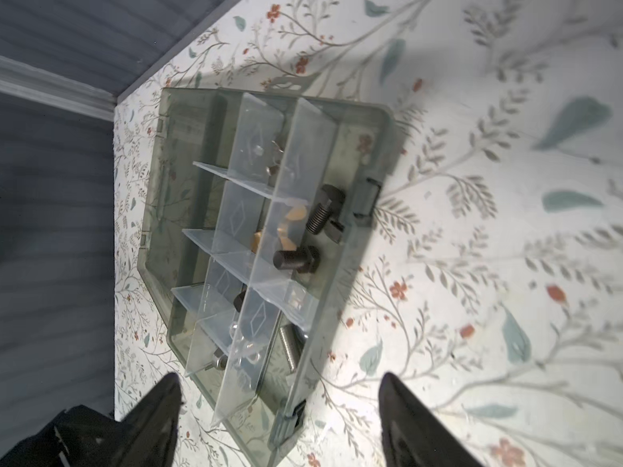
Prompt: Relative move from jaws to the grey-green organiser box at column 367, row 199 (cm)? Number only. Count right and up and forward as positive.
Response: 6.0, 2.6, 10.8

